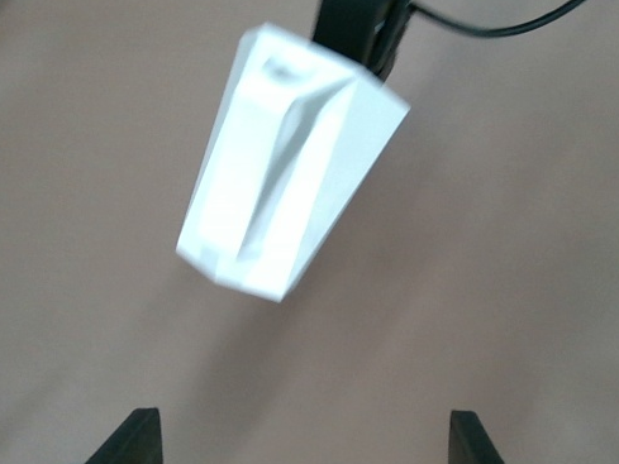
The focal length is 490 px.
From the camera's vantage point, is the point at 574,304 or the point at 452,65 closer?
the point at 574,304

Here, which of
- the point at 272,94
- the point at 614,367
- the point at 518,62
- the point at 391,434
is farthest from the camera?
the point at 518,62

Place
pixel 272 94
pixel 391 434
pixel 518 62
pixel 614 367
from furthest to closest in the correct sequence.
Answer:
pixel 518 62, pixel 614 367, pixel 391 434, pixel 272 94

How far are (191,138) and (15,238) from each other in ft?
0.759

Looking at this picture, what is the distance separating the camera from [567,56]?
69.9 centimetres

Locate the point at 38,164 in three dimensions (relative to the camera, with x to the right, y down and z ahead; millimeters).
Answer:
(-318, -78, 594)

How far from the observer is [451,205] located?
639 millimetres

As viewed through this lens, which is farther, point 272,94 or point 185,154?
point 185,154

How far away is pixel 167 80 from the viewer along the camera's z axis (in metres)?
0.629

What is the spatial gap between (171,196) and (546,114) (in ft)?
1.705

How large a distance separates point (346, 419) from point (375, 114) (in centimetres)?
43.7

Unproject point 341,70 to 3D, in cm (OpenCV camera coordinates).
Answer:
(1.5, -7.7, 23.6)

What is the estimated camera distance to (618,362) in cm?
62.7

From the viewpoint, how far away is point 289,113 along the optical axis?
22.5 centimetres

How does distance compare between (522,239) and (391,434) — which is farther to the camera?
(522,239)

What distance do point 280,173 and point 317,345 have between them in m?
0.386

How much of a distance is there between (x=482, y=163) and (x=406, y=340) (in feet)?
0.853

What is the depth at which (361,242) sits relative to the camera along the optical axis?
618 millimetres

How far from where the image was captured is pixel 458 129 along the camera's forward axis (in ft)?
2.164

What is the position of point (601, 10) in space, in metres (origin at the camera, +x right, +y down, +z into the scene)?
(0.436, -0.331, 0.719)

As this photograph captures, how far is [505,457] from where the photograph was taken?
23.18 inches

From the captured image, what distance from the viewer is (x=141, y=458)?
13.5 centimetres

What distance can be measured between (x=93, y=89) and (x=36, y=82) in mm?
65
